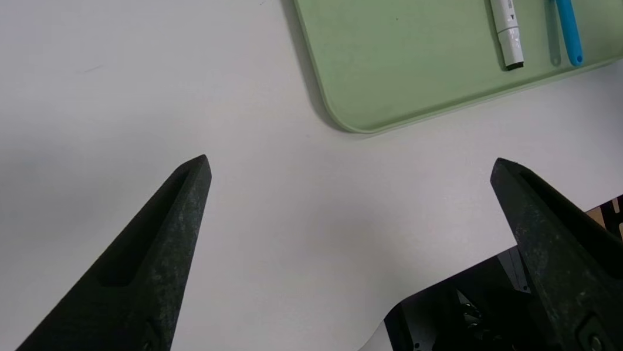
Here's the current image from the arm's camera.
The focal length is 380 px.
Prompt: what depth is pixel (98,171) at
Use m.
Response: 0.253 metres.

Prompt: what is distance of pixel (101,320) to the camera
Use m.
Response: 0.069 metres.

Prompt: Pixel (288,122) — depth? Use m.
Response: 0.291 metres.

